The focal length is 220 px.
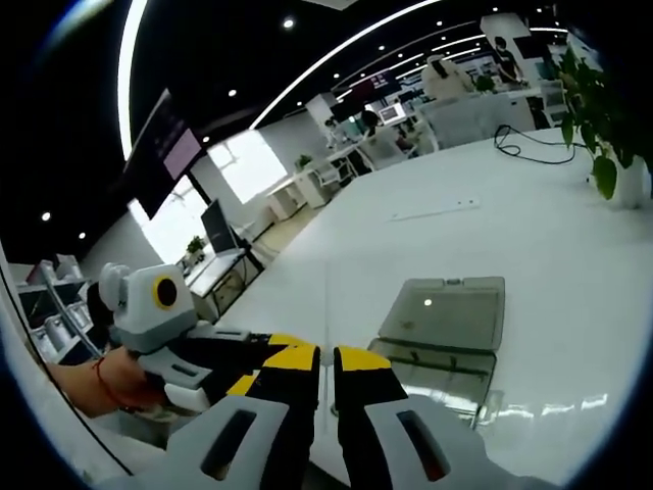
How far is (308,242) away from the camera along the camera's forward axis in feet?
2.674

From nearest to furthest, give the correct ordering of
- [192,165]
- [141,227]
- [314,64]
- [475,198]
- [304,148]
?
[475,198] < [192,165] < [314,64] < [141,227] < [304,148]

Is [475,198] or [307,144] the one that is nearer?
[475,198]

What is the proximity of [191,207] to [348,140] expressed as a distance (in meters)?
3.611

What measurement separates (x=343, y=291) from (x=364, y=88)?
2.692 m

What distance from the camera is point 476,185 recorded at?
47.9 centimetres

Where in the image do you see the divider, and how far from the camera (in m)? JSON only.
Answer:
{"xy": [327, 296], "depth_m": 0.479}

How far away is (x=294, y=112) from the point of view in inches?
215.94

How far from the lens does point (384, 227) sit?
0.593 metres

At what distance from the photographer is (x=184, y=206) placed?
154.82 inches

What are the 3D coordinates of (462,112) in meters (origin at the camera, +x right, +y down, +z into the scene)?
(0.695, -0.705, 0.777)

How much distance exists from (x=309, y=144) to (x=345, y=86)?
209.9 centimetres

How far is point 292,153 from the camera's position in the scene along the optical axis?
18.393ft

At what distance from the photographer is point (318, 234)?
82.2cm

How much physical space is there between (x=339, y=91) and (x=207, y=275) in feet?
20.435

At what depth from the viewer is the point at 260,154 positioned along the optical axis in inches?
201.78

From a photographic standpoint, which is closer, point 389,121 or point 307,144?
point 389,121

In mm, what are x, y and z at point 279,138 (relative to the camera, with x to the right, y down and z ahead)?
(-1350, -3158, 5412)
